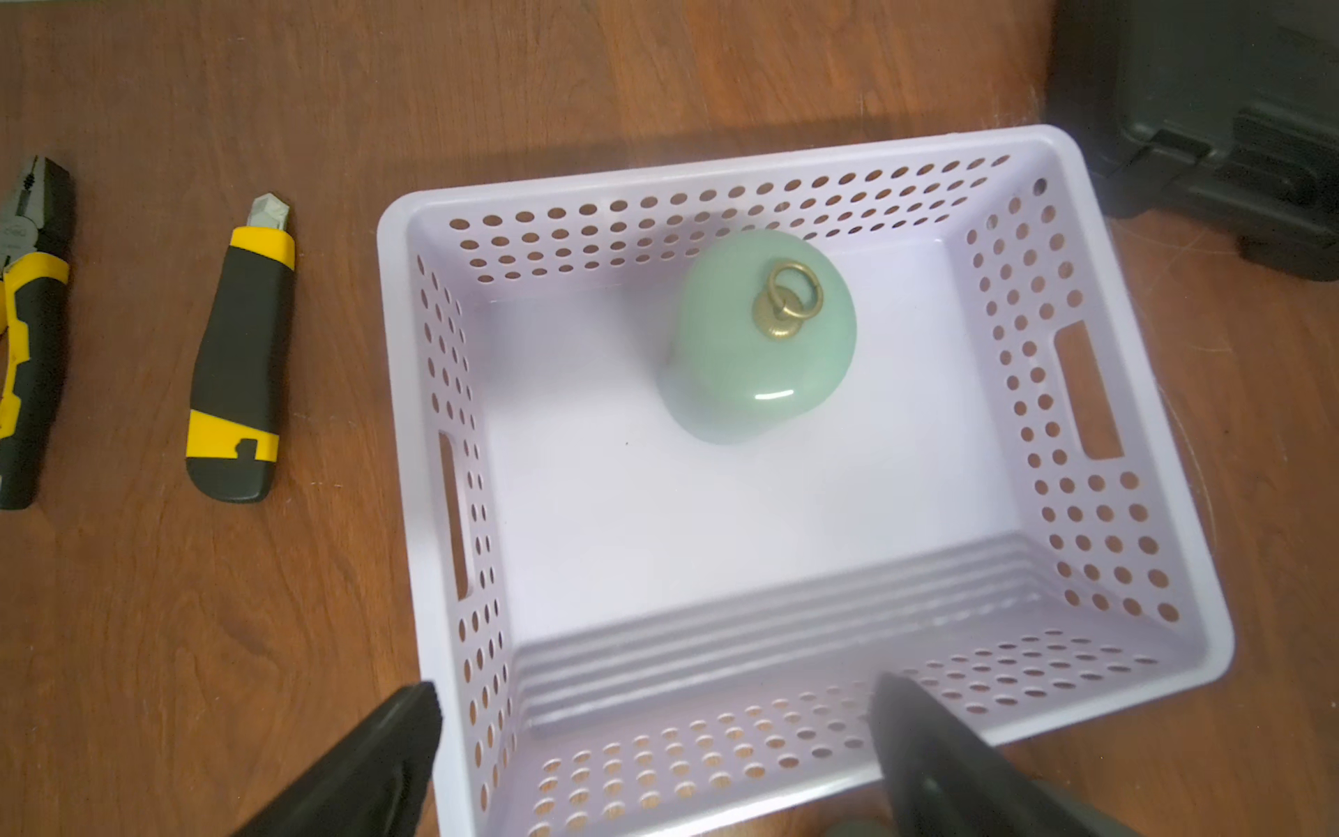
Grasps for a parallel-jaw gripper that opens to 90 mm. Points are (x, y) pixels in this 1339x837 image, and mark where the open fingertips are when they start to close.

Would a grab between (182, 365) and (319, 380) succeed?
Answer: Yes

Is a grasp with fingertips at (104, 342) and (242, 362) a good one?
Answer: No

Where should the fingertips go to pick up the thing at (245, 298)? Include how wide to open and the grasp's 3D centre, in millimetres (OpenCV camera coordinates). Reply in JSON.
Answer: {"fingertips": [[184, 346], [320, 345]], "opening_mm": 71, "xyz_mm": [-226, -42, 260]}

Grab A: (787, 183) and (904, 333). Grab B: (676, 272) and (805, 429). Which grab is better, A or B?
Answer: B

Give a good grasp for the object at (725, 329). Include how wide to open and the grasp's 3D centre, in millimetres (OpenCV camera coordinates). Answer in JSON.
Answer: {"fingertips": [[676, 274], [826, 407]], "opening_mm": 90, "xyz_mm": [42, -37, 217]}

